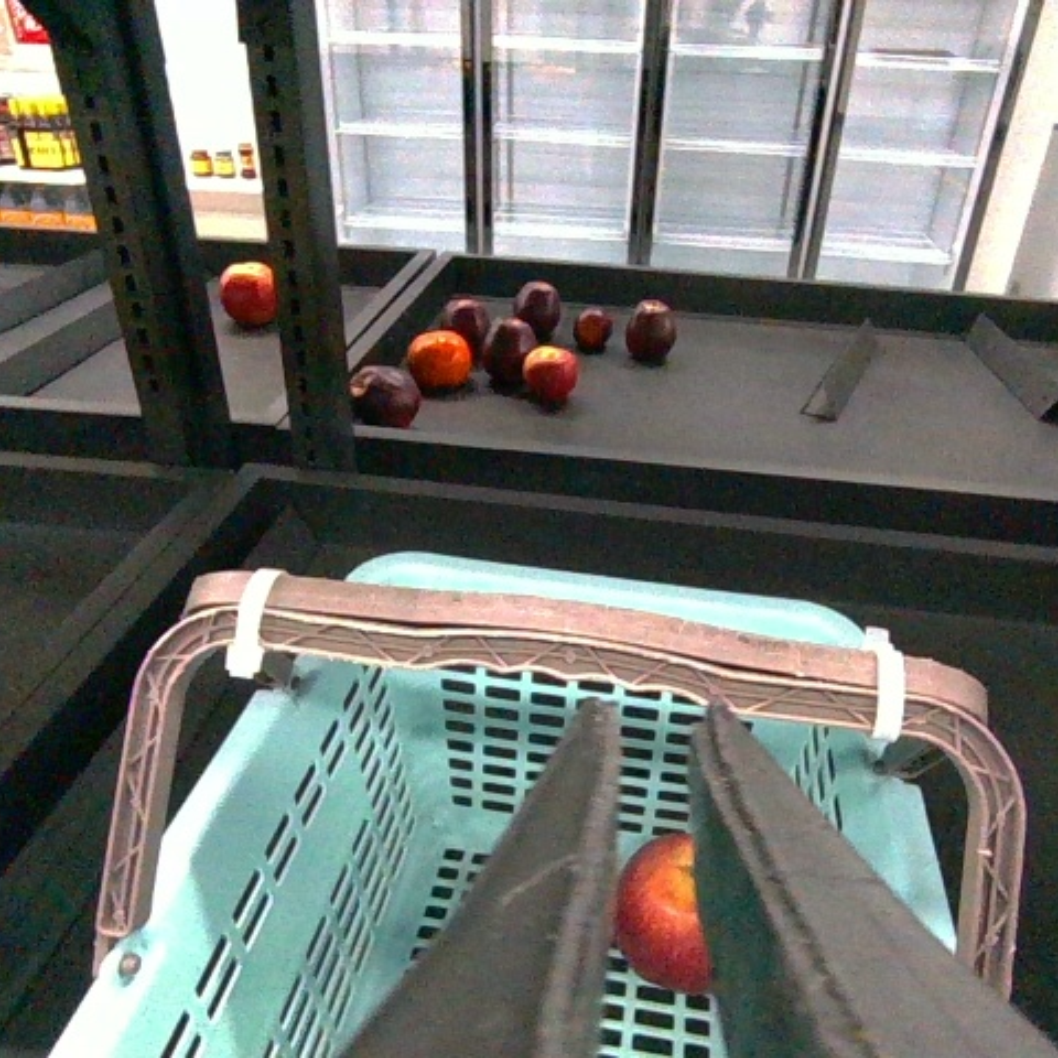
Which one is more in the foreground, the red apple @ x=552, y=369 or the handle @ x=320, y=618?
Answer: the handle
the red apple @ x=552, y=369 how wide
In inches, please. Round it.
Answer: approximately 3 inches
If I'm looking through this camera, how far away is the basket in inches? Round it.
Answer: approximately 18 inches
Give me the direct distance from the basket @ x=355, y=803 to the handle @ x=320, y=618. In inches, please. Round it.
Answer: approximately 9 inches
